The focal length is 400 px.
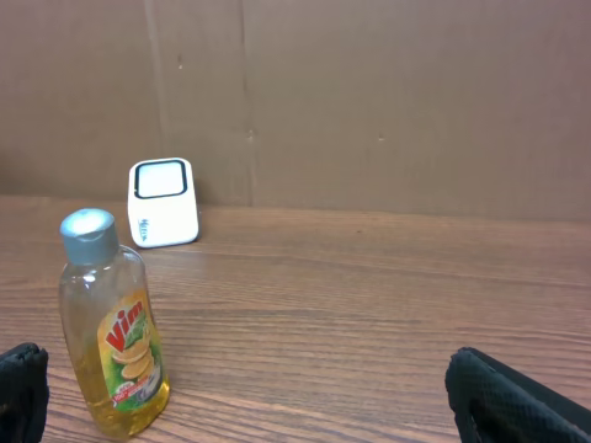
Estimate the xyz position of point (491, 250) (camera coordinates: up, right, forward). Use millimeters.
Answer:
(-36, 244, 522)

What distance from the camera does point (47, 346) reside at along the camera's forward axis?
1.167 ft

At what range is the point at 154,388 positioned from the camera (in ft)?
0.921

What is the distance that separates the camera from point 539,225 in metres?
0.583

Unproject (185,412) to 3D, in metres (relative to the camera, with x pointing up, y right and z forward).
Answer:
(-0.146, -0.084, 0.298)

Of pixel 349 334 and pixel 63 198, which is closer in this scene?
pixel 349 334

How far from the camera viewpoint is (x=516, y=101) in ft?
1.756

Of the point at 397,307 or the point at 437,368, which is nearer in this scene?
the point at 437,368

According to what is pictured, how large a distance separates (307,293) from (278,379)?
124 millimetres

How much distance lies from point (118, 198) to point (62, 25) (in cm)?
29.0

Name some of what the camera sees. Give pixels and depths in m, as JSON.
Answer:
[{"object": "white scanner", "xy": [165, 202], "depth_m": 0.514}, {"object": "yellow bottle", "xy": [113, 326], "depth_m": 0.240}, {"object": "counter", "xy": [384, 307], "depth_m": 0.417}]

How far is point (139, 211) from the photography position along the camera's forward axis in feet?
1.657

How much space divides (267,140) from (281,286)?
253 mm

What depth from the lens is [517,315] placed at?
40.7 centimetres

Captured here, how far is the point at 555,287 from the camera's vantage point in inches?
17.75

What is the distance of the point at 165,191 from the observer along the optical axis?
530 millimetres

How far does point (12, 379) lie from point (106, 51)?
24.83 inches

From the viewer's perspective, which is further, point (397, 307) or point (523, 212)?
point (523, 212)
